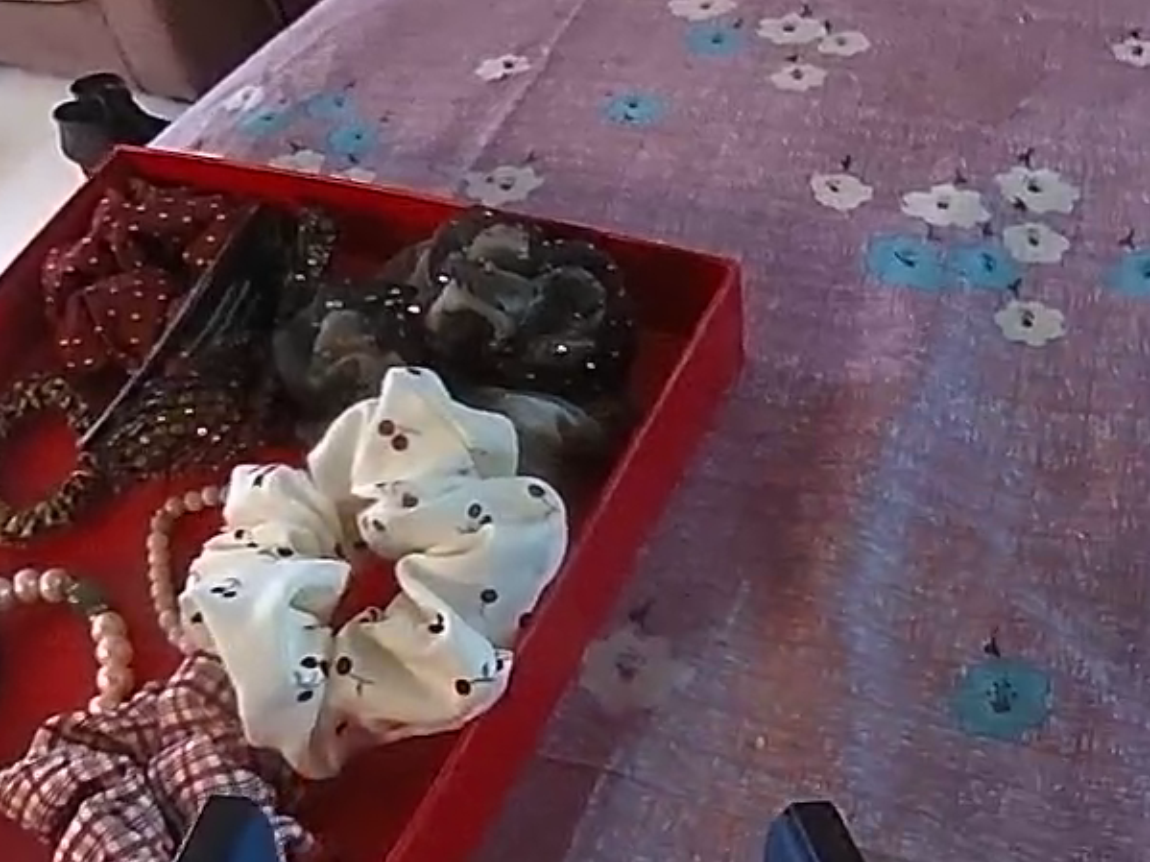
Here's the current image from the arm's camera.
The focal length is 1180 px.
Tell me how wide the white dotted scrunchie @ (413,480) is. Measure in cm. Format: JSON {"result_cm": 7.6}
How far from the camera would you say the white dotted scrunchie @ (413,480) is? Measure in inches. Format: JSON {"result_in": 9.9}
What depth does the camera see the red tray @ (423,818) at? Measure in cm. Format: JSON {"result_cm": 23.0}
